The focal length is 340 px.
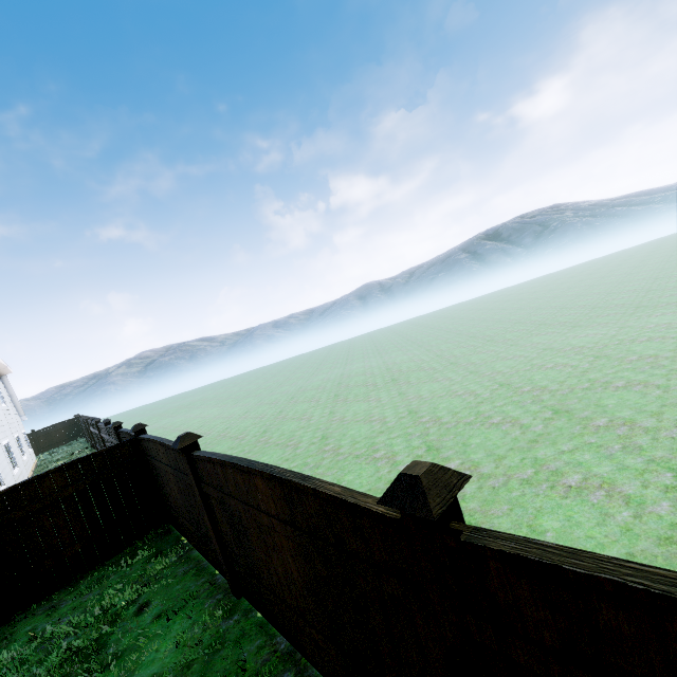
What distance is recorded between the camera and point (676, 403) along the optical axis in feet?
18.2

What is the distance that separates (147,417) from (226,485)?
107 ft

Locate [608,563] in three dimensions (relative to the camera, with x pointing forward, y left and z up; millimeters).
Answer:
(1074, -858, -713)

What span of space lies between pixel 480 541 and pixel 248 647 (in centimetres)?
372

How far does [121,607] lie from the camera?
197 inches

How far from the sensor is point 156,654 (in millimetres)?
3955

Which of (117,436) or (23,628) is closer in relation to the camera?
(23,628)

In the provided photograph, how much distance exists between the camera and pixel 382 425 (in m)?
9.01

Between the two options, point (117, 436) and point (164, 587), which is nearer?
point (164, 587)

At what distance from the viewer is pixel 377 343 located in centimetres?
3167

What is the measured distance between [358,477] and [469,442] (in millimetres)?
2244

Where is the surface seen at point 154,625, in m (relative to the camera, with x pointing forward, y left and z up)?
(4.42, 2.40, -3.75)

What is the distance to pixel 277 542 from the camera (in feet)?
9.73

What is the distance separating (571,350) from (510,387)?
3.17 metres

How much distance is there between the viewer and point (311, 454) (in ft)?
28.1

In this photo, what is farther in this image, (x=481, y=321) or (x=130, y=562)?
(x=481, y=321)

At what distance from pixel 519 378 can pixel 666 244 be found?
128 feet

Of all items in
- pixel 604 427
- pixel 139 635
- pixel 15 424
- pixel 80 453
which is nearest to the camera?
pixel 139 635

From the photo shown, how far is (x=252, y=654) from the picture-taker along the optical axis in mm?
3545

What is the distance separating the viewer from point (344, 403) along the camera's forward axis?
12836 millimetres

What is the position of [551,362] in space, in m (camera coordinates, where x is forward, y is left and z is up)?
(9.70, -6.11, -0.68)

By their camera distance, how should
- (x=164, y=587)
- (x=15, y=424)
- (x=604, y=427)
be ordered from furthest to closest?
(x=15, y=424), (x=604, y=427), (x=164, y=587)

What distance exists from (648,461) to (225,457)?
532 cm
